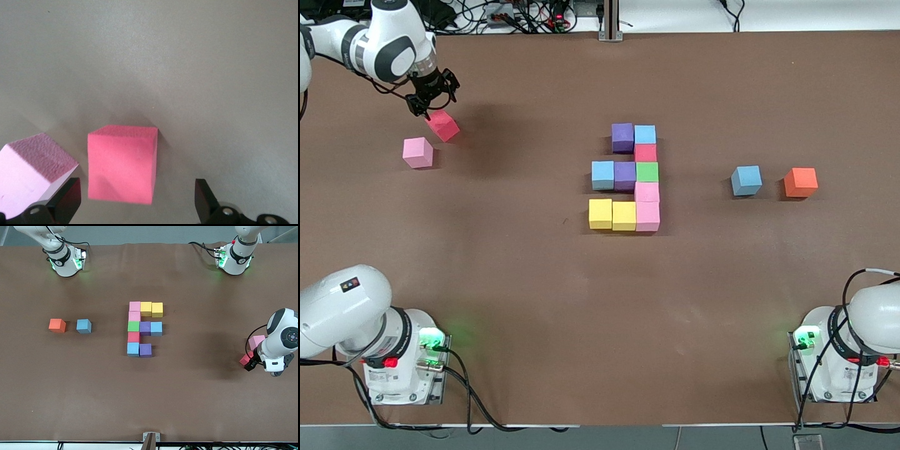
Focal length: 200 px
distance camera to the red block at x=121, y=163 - 17 cm
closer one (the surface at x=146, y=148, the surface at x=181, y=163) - the surface at x=146, y=148
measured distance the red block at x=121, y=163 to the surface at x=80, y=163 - 9 cm
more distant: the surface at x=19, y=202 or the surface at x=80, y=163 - the surface at x=80, y=163
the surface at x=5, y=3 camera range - 23 cm
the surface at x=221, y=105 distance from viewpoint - 22 cm
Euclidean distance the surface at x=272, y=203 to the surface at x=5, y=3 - 39 cm
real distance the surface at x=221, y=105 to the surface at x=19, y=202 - 23 cm
